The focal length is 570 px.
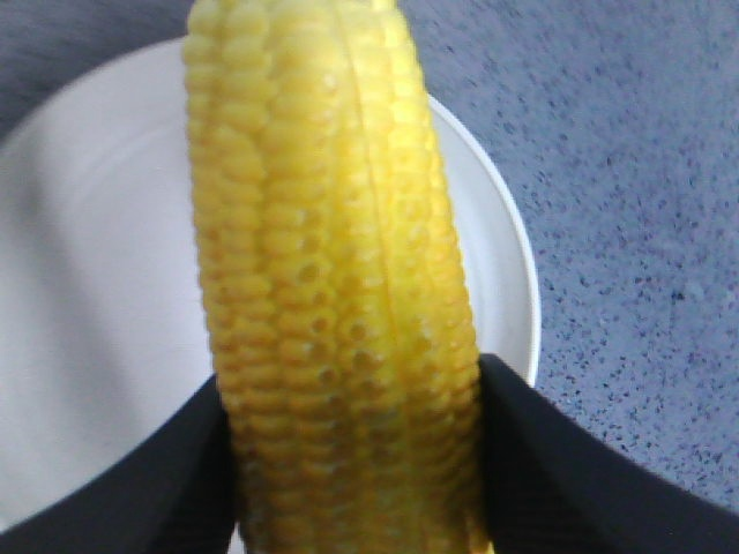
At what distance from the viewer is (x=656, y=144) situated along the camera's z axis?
23.9 cm

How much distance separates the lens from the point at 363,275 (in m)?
0.088

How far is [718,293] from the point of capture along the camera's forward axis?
239 mm

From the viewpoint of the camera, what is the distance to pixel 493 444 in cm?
9.9

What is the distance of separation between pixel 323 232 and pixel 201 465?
3.8 centimetres

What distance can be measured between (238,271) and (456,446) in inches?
1.84

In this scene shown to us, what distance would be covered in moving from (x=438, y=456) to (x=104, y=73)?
16.9cm

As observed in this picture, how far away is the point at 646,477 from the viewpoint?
0.074 meters

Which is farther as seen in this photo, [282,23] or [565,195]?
[565,195]

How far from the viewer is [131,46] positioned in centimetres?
20.5

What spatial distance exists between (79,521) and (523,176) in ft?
0.662

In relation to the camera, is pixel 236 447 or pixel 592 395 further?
pixel 592 395

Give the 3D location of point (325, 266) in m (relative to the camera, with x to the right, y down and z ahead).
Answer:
(-0.005, 0.002, 0.087)

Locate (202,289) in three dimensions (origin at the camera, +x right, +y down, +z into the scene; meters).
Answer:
(-0.025, 0.006, 0.094)

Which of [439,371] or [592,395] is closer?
[439,371]

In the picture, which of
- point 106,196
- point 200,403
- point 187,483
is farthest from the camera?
point 106,196

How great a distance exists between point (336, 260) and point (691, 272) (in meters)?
0.207

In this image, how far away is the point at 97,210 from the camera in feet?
0.665

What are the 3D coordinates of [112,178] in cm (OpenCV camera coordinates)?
(-8.6, -2.6, 20.4)

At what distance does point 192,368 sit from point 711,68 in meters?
0.245

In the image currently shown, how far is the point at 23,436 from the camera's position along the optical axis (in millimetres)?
193

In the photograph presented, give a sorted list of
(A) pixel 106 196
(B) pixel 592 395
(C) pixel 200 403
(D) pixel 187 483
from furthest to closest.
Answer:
(B) pixel 592 395 → (A) pixel 106 196 → (C) pixel 200 403 → (D) pixel 187 483

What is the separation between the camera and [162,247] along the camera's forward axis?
20.6cm
